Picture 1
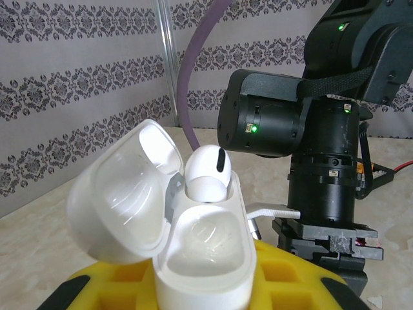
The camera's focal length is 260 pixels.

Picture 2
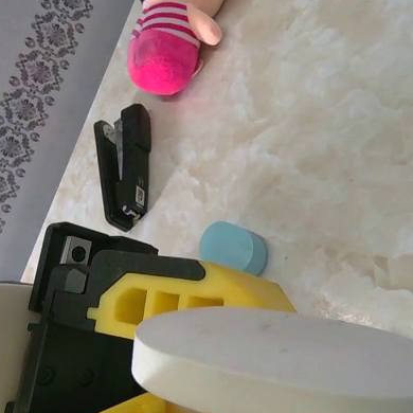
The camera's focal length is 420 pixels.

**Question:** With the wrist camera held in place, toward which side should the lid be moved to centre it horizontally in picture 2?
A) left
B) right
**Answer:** A

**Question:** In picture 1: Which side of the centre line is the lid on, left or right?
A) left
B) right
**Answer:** A

